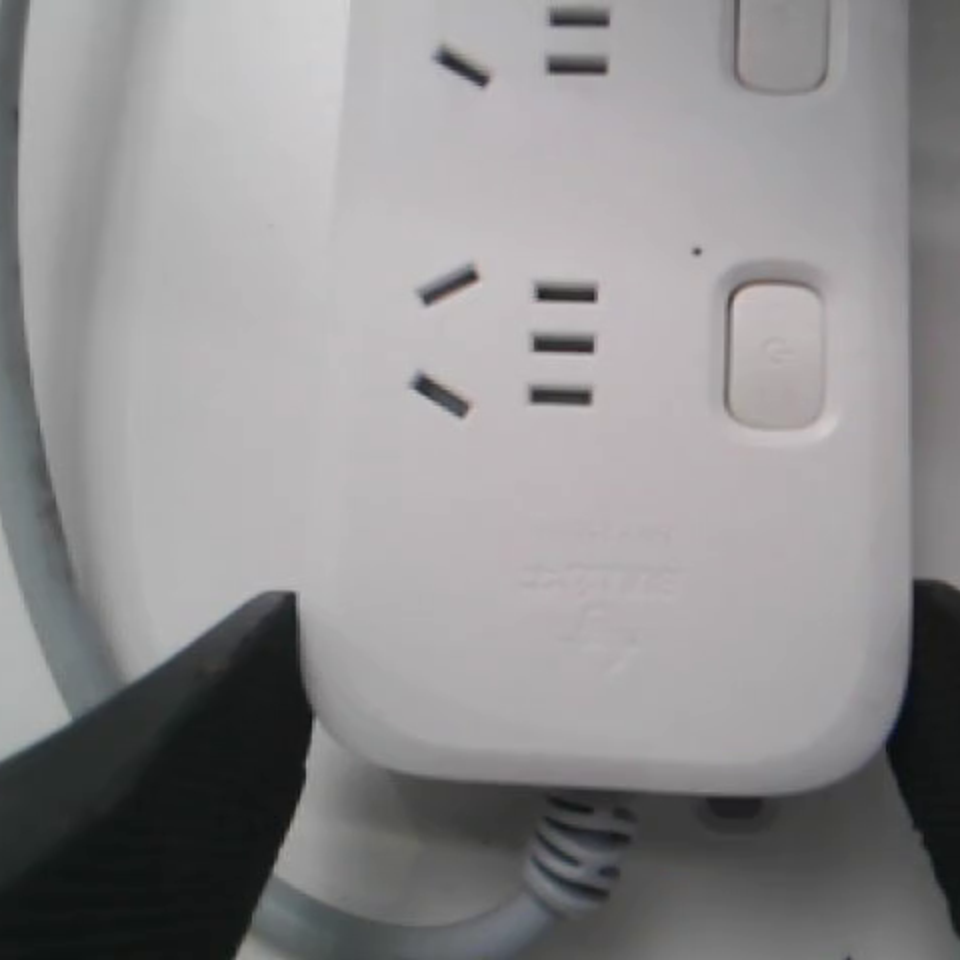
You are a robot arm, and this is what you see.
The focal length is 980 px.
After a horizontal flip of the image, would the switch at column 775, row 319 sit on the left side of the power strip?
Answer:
Yes.
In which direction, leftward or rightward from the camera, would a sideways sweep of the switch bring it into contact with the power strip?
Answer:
Leftward.
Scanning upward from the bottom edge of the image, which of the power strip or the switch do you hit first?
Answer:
The power strip.
